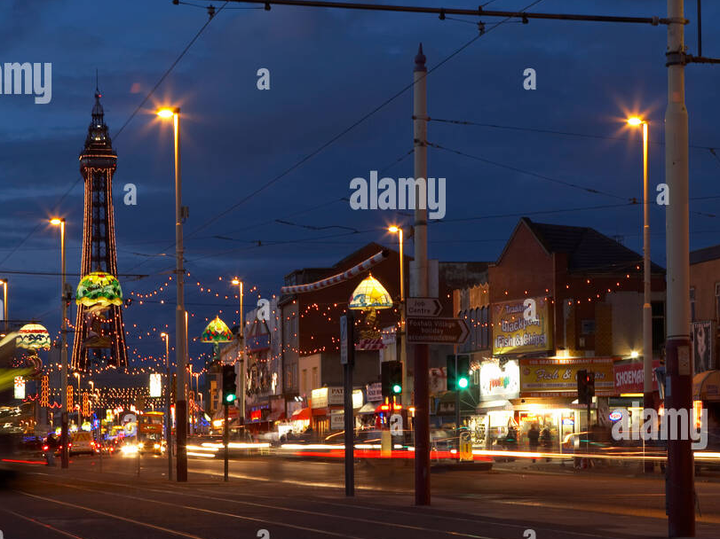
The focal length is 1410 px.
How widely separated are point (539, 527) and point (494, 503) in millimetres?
7606

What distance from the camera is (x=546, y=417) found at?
68.5m

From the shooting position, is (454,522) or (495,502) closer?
(454,522)

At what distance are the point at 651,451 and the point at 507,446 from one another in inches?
653

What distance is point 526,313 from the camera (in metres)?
69.5

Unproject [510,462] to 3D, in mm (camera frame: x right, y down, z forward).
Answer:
(6601, 8439, 61590)

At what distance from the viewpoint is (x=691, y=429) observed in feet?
61.1

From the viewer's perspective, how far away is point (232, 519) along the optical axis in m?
24.3

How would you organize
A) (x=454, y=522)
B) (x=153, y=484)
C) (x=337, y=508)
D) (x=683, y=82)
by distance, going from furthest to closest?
(x=153, y=484)
(x=337, y=508)
(x=454, y=522)
(x=683, y=82)

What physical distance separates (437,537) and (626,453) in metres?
31.4

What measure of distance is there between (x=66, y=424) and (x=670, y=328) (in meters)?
45.0

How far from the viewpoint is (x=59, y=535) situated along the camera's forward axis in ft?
69.5

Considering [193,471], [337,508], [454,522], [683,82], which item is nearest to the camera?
[683,82]

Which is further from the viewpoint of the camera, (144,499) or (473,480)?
(473,480)

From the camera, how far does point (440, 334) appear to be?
27692 millimetres

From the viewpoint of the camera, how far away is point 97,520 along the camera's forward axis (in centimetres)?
2442

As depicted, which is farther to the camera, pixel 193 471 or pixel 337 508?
pixel 193 471

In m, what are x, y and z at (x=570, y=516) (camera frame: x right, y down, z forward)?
(3.68, 4.32, 24.61)

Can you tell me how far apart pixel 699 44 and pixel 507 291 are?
53625 mm

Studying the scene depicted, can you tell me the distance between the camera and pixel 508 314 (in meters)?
71.7

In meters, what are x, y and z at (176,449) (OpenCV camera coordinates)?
(-5.85, 5.76, 45.20)

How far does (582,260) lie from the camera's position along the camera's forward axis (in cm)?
6924

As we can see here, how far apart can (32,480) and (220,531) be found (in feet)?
80.5
